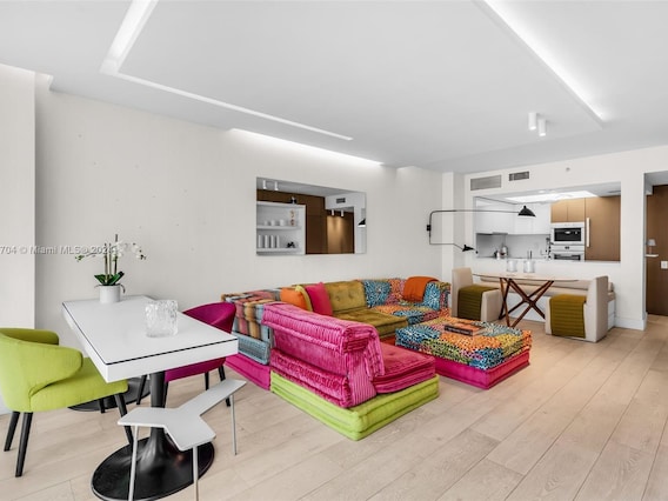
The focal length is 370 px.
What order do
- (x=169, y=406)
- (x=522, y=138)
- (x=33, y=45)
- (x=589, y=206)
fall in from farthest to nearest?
(x=589, y=206) → (x=522, y=138) → (x=169, y=406) → (x=33, y=45)

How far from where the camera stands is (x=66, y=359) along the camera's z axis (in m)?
2.04

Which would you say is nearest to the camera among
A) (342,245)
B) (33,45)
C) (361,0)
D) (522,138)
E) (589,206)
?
(361,0)

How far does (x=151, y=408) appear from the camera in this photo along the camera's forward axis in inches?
75.9

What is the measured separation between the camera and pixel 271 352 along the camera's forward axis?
3.26m

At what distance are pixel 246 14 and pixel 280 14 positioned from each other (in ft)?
0.65

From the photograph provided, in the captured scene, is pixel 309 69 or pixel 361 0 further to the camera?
pixel 309 69

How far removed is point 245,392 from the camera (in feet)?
10.7

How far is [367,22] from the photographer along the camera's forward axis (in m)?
2.18

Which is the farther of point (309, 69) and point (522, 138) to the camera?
point (522, 138)

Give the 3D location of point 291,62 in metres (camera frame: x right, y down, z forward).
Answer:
(-0.31, -1.36, 2.67)

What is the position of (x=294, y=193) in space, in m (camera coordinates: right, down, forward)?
(-0.52, -0.76, 4.92)

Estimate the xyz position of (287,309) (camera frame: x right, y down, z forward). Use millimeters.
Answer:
(-379, 488, 3017)

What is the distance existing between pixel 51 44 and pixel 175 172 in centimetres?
154

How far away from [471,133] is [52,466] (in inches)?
188

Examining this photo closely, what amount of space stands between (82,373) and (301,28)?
247 centimetres

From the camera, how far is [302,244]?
496 centimetres

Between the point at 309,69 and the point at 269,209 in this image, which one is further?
the point at 269,209

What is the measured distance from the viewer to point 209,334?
6.73 feet

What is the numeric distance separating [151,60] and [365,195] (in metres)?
3.64

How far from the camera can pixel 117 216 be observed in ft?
11.6

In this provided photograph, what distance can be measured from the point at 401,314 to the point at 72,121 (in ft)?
13.1

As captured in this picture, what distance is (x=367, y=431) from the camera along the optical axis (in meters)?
2.51
